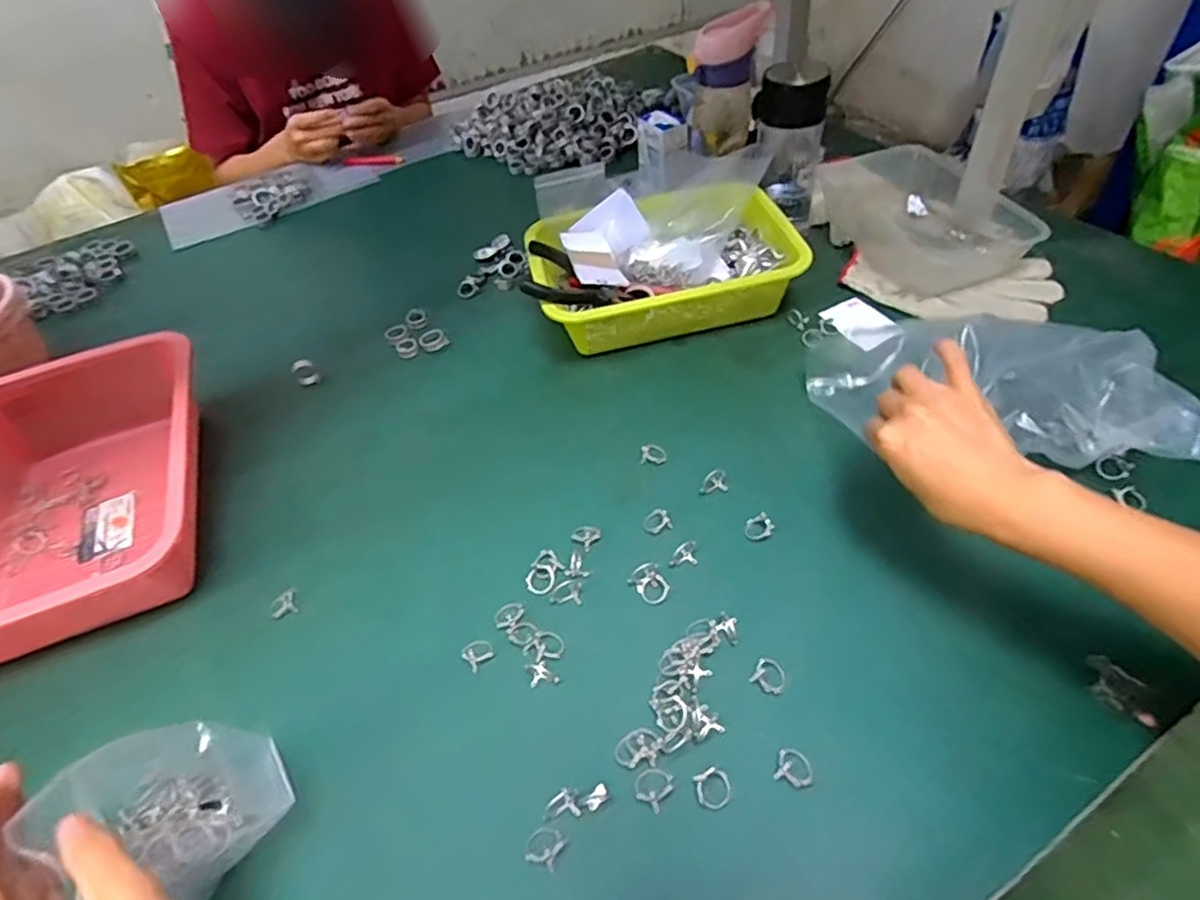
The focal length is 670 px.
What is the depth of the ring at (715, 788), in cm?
39.6
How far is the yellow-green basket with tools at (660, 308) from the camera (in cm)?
71.3
